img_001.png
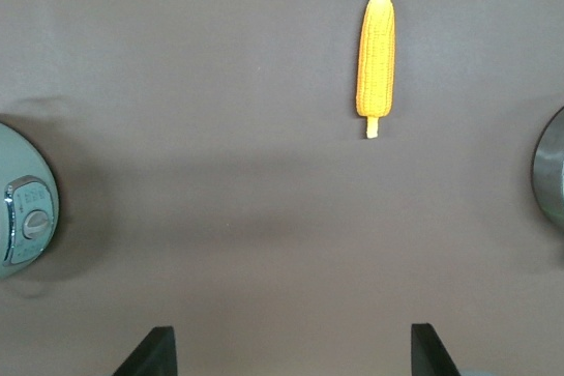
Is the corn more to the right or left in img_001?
right
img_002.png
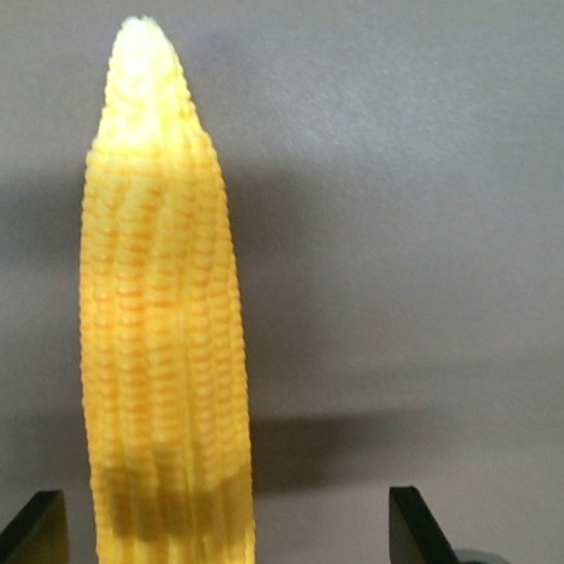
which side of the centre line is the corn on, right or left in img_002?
left
